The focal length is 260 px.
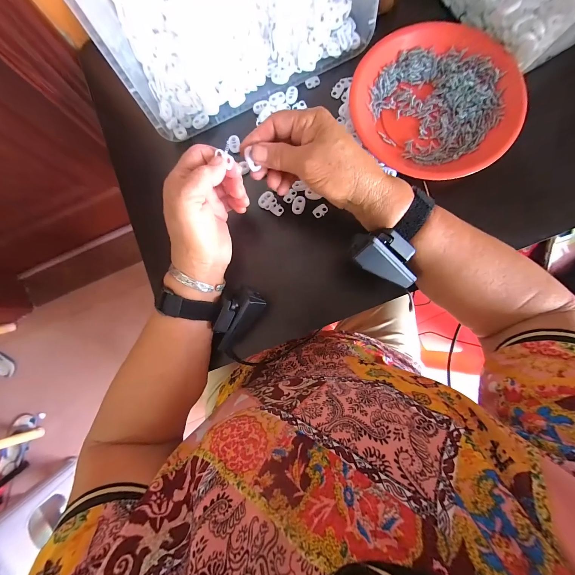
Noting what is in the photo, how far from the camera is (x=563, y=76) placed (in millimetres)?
342

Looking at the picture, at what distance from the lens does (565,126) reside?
355 mm

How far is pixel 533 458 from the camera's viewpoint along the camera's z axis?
0.521ft

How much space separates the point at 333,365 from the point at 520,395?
17.4 cm

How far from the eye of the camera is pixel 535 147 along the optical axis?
39.5 cm

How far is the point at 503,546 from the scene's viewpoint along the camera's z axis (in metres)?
0.136

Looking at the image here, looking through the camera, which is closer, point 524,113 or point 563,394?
point 563,394

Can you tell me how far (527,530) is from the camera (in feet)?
0.431

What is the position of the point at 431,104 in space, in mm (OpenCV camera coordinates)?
(179, -227, 319)

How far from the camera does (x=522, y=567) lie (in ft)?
0.419

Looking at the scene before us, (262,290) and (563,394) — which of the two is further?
(262,290)

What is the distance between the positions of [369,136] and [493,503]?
13.85 inches

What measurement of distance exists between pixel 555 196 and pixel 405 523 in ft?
1.693

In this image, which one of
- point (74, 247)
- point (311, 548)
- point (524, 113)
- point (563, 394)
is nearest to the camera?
point (311, 548)

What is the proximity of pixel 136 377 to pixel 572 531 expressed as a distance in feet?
1.054

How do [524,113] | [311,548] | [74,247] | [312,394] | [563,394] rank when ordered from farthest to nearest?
[74,247]
[524,113]
[312,394]
[563,394]
[311,548]

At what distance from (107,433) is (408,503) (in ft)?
0.891

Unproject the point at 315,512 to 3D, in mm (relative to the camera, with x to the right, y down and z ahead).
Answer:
(19, 150, 171)

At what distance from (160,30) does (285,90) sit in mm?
159

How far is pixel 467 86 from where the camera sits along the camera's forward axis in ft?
1.010

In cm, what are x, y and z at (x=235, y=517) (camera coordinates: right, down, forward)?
(-3.5, 15.4, 17.2)

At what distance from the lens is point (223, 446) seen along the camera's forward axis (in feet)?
0.709

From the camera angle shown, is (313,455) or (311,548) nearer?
(311,548)
